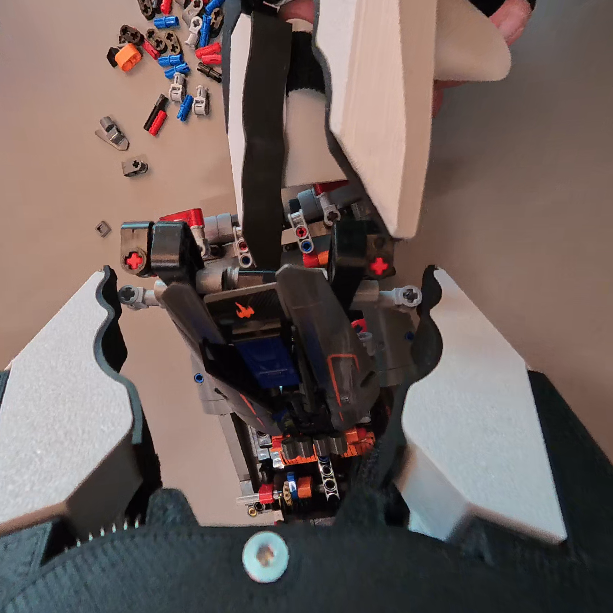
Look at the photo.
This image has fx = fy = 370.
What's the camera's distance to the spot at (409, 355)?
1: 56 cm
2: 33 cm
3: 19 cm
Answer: 3
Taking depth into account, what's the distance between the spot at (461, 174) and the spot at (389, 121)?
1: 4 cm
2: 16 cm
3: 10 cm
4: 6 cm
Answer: 2
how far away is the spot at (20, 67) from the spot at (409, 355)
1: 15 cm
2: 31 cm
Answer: 2
